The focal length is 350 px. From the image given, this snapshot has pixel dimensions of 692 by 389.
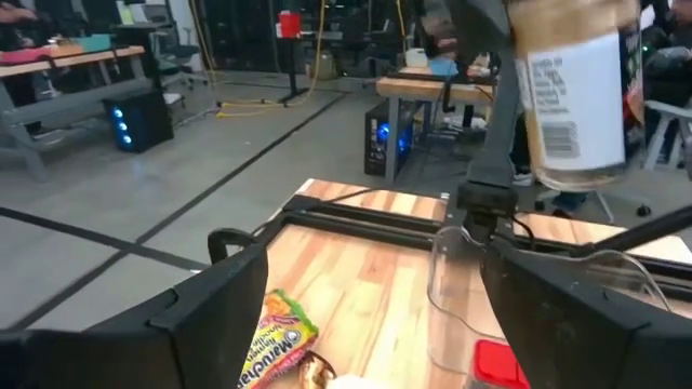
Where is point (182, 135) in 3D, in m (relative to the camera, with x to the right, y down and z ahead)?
(-1.715, -0.645, 3.602)

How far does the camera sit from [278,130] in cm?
367.6

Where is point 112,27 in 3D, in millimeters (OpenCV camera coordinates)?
(-2160, -1566, 3178)

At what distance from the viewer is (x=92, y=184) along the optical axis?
273.7 centimetres

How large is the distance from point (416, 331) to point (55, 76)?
3.642 meters

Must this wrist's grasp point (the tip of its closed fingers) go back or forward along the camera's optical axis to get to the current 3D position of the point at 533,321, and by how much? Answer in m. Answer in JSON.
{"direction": "back", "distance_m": 0.027}

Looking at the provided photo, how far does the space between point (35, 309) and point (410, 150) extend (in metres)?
2.419

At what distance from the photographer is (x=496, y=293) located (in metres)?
0.098

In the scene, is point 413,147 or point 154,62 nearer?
point 413,147

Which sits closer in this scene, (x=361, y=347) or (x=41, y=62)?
(x=361, y=347)

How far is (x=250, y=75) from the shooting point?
5.501m

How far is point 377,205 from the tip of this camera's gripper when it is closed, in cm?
66.6

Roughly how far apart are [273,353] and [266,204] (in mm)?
2063

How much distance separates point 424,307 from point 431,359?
8.8 centimetres

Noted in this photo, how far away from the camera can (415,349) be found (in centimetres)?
46.1

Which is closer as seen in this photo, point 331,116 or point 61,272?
point 61,272

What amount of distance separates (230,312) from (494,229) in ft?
1.929

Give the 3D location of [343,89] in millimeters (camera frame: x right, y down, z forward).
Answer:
(-70, -1569, 5045)

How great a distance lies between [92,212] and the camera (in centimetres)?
238.0

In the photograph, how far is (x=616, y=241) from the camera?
504mm

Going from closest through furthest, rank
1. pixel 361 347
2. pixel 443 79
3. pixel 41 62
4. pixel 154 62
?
pixel 361 347 < pixel 443 79 < pixel 41 62 < pixel 154 62

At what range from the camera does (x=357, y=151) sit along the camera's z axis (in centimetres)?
316.3

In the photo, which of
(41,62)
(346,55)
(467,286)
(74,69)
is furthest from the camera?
(346,55)

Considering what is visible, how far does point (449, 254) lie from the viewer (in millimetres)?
624

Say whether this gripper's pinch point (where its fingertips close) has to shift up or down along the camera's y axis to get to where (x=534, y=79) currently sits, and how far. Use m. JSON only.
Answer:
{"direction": "up", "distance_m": 0.083}

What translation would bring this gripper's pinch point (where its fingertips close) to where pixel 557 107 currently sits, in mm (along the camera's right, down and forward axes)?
(101, -67, 75)

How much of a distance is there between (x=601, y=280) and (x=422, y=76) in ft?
5.264
